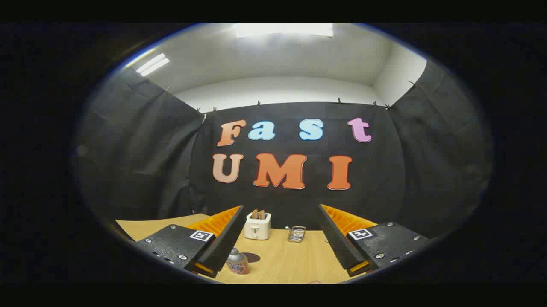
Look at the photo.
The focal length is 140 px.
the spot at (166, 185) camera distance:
0.847 m
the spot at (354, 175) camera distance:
0.900 m
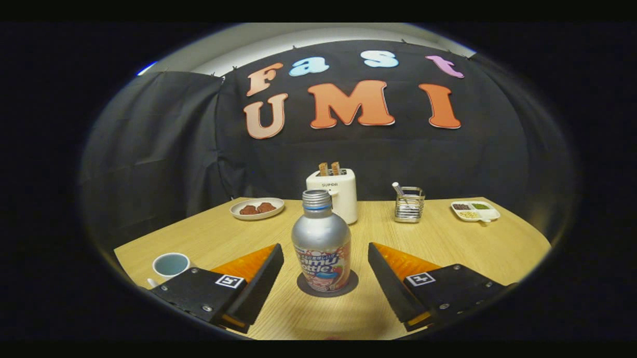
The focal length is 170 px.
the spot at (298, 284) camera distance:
0.228 m
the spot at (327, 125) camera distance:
0.736 m
